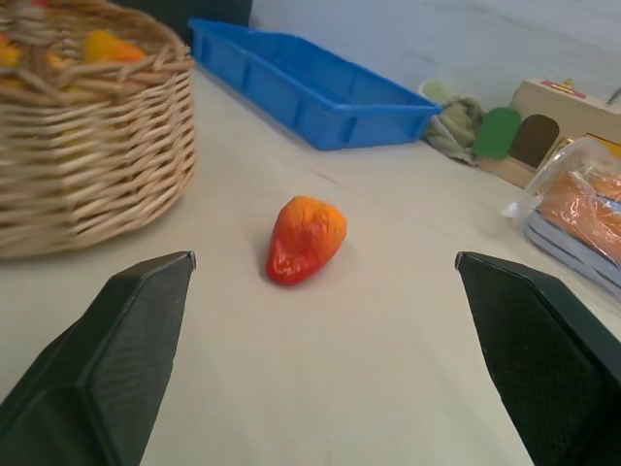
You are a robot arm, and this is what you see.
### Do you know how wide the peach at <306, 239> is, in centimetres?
Best guess: 4.4 cm.

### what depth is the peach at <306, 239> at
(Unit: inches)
Roughly 10.0 in.

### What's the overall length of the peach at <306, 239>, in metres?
Maybe 0.062 m.

